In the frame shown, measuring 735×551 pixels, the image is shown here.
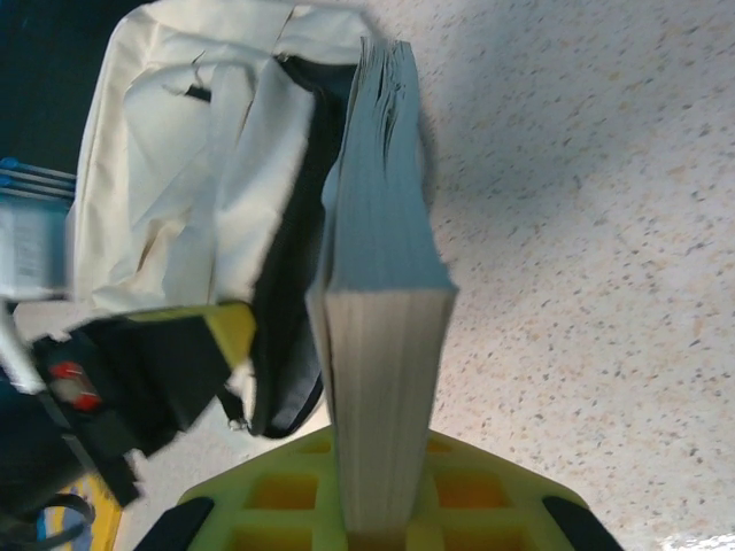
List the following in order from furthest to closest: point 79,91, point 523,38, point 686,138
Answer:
point 79,91 > point 523,38 > point 686,138

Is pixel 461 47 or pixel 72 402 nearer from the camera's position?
pixel 72 402

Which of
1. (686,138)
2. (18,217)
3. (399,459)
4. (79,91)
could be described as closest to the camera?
(399,459)

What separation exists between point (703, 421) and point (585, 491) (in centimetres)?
6.8

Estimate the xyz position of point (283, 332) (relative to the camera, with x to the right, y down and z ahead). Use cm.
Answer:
(-6.2, 3.8, 32.5)

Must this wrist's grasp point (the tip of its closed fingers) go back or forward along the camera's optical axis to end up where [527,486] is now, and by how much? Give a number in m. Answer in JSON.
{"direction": "back", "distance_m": 0.028}

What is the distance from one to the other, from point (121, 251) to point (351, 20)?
0.320 meters

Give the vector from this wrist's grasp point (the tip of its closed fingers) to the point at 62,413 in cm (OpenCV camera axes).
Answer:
(-12.0, 1.7, 8.0)

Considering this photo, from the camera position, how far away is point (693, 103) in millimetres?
215

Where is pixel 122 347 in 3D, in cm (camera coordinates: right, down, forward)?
(-11.0, 3.0, 19.8)

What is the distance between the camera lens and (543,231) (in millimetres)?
256

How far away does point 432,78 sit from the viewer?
0.999ft

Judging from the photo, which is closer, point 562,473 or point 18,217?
point 18,217

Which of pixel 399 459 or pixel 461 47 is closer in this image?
pixel 399 459

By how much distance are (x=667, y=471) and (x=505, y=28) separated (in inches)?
10.30

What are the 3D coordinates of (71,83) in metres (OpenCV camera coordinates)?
(-0.371, -0.246, 0.555)

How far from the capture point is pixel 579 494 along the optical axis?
0.238m

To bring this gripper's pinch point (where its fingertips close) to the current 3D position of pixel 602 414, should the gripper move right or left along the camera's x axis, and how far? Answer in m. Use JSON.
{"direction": "right", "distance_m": 0.121}

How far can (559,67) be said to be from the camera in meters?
0.254

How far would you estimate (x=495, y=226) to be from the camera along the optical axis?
274 millimetres

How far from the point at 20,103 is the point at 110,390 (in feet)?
1.834

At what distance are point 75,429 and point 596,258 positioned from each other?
0.832ft

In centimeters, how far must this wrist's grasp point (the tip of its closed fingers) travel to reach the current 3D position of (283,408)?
25.2

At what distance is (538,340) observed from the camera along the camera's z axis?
10.05 inches

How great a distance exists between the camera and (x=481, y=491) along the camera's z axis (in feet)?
0.229

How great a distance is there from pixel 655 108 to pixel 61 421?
1.001 feet

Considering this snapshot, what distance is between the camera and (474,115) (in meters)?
0.285
